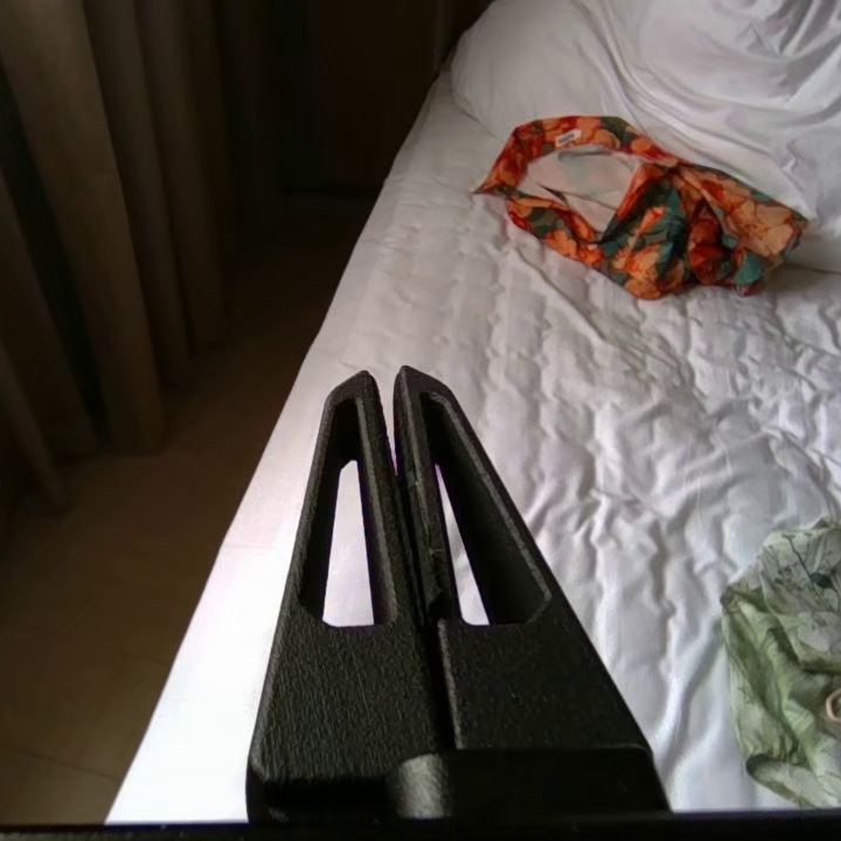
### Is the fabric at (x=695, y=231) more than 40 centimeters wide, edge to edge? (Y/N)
N.

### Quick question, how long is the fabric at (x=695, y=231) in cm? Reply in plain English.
close to 44.1 centimeters

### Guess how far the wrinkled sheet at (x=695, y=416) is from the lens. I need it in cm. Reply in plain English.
About 86.7 centimeters.

